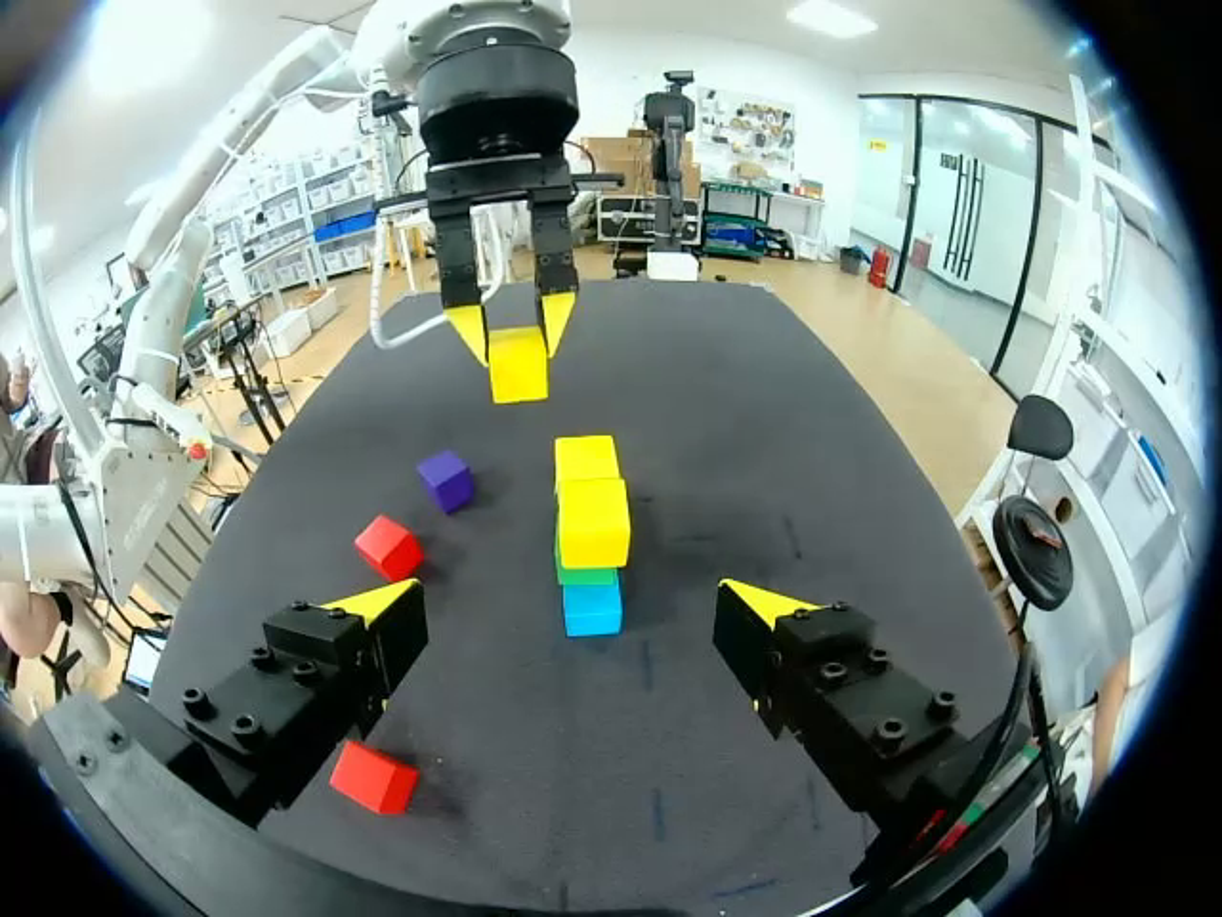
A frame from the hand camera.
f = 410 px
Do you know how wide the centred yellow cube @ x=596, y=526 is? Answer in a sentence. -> The width across the centred yellow cube @ x=596, y=526 works out to 30 millimetres.
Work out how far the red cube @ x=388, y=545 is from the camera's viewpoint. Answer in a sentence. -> The camera sees the red cube @ x=388, y=545 at a depth of 228 millimetres.
